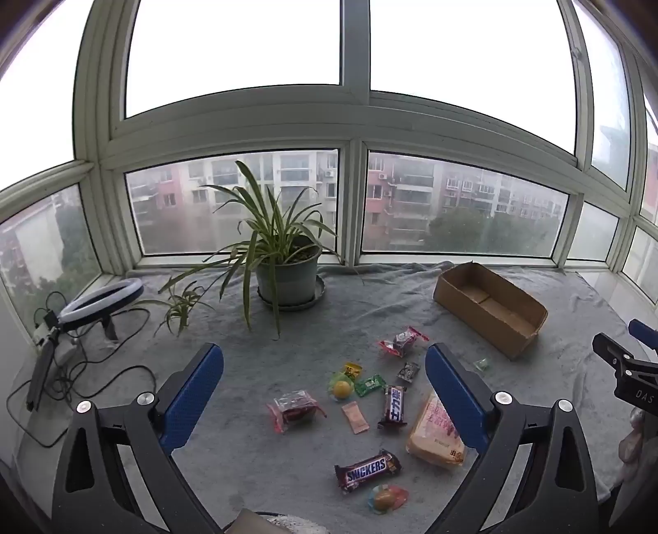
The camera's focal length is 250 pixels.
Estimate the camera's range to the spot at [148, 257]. 67.4 cm
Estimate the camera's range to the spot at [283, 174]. 58.2 cm
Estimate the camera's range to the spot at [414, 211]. 63.9 cm
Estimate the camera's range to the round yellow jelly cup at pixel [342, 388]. 33.8 cm
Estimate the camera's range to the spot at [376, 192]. 61.2 cm
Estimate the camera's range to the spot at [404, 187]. 60.4 cm
